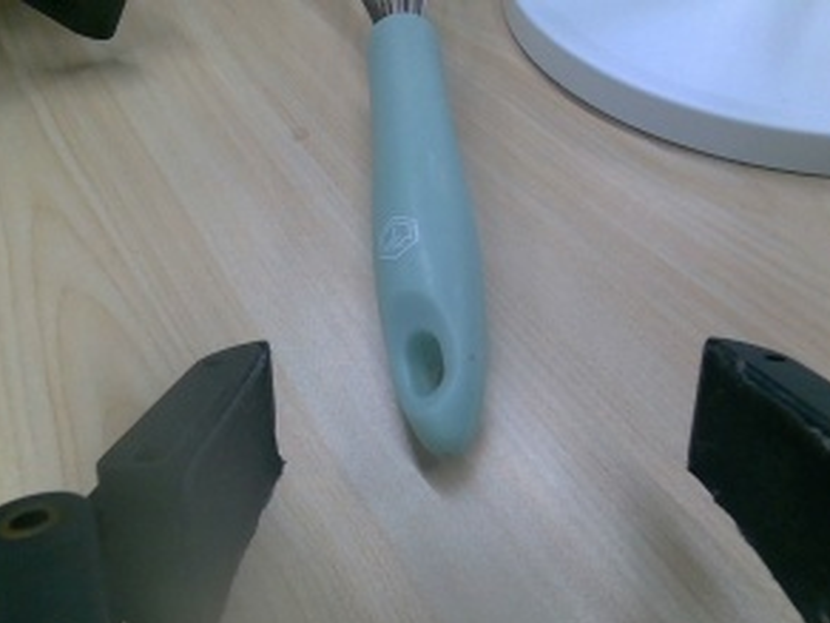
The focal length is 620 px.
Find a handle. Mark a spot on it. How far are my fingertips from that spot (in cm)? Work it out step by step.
Where the fingertips would meet: at (477, 376), depth ≈ 11.2 cm
Handle: at (427, 243), depth ≈ 13.2 cm
Forward = object depth - fingertip depth = 13.2 - 11.2 = 2.0 cm
Right of the fingertips ≈ -0.9 cm
Down from the fingertips ≈ -2.7 cm
Straight-line distance = sqrt(forward^2 + right^2 + down^2) = sqrt(2.0^2 + (-0.9)^2 + (-2.7)^2) = 3.5 cm
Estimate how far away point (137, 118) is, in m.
0.211
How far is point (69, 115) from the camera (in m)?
0.215
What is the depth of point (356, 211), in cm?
17.4
